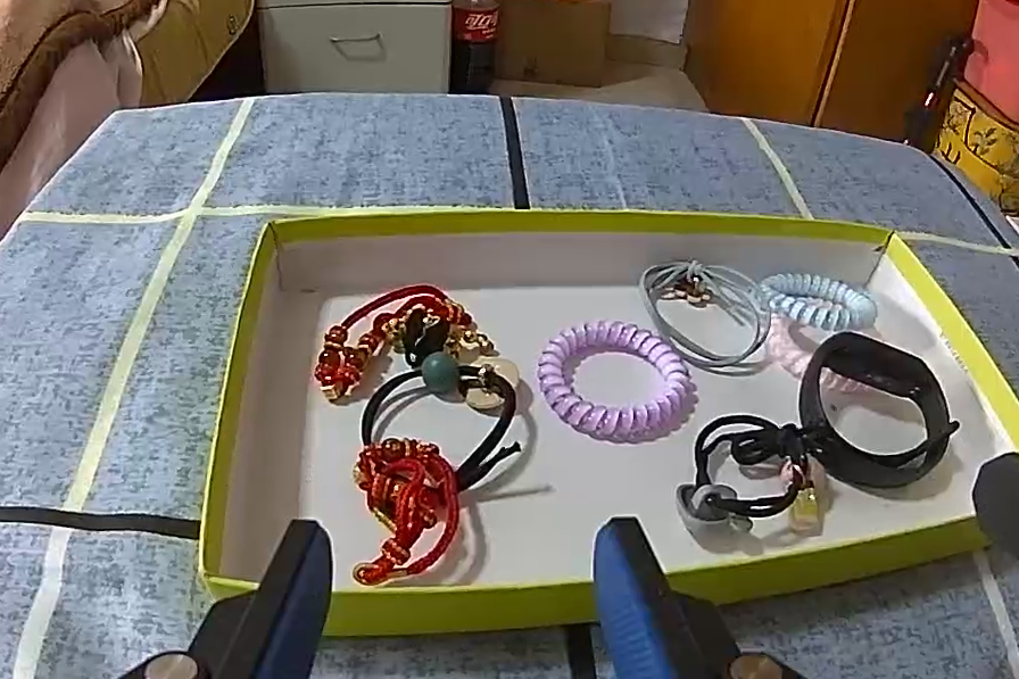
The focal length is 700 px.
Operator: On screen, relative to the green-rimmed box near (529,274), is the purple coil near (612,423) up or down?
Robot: Down
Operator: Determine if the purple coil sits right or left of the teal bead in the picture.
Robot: Right
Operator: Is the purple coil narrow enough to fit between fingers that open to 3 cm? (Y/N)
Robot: N
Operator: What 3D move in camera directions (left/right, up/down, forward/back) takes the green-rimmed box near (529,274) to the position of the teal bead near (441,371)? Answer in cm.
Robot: 3.4 cm left, 3.8 cm down and 4.5 cm back
